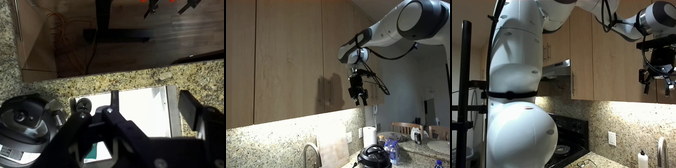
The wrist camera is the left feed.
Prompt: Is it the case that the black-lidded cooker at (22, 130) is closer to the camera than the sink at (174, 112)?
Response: Yep.

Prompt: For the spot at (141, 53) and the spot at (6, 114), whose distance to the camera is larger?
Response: The spot at (141, 53).

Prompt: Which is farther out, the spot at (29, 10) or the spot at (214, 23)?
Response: The spot at (214, 23).

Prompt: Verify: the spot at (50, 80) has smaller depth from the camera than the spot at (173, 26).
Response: Yep.

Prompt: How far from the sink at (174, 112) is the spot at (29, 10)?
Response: 100.9 cm.

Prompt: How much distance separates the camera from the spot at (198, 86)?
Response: 82.0 cm.

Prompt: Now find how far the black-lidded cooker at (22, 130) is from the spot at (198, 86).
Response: 76.2 cm.

